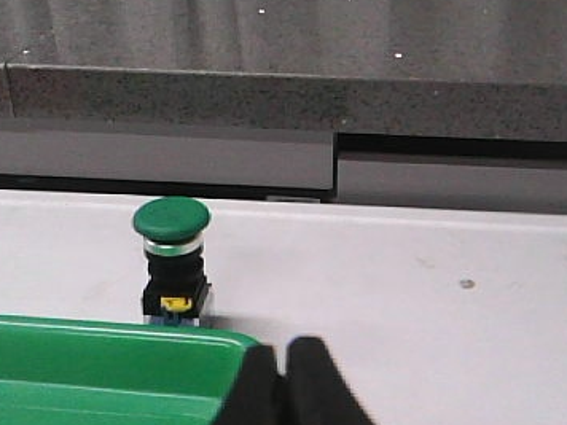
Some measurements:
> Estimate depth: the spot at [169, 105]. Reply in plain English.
That's 20.8 inches.
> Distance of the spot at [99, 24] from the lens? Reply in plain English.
24.4 inches.
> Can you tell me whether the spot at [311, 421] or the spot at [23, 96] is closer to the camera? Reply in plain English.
The spot at [311, 421] is nearer the lens.
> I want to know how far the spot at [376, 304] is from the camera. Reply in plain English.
Maybe 17.8 inches.
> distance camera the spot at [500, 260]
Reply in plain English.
Approximately 19.3 inches.
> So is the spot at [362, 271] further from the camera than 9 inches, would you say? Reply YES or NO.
YES
